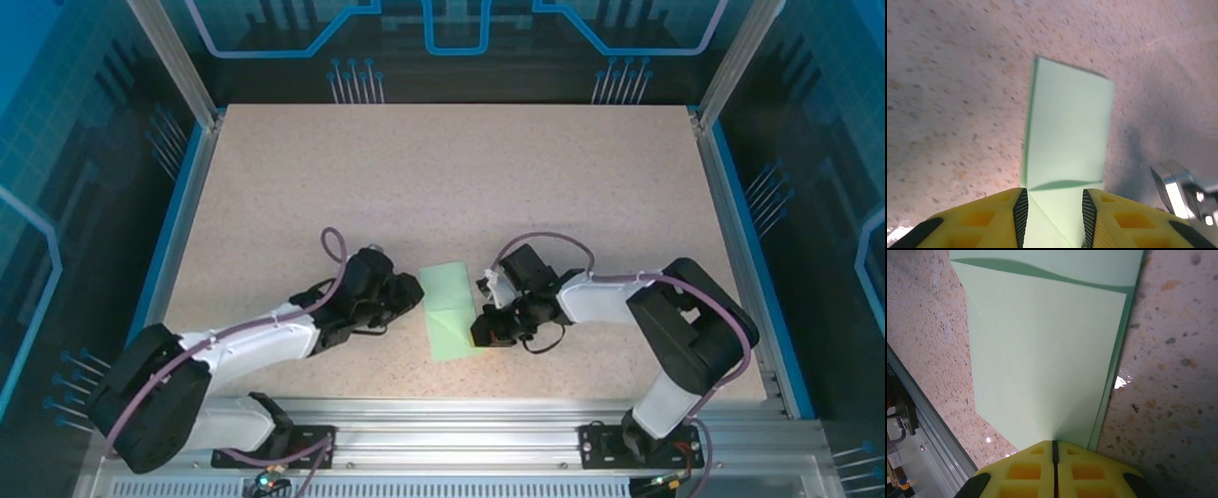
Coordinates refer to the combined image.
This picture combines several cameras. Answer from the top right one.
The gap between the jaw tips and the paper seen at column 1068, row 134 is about eighty-six millimetres.
